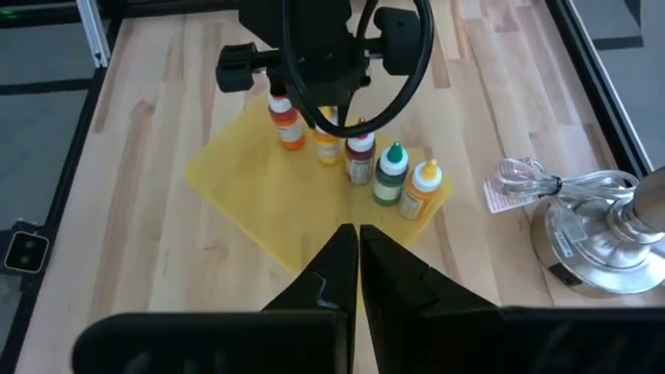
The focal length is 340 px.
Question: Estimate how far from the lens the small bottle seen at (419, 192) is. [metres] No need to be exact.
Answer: roughly 0.34 metres

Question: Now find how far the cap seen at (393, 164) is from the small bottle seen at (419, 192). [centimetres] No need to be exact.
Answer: roughly 4 centimetres

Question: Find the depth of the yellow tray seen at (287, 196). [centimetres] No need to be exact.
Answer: roughly 44 centimetres

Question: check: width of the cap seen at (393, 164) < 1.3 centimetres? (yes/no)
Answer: no

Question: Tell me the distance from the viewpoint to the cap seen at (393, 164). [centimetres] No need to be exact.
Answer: roughly 34 centimetres

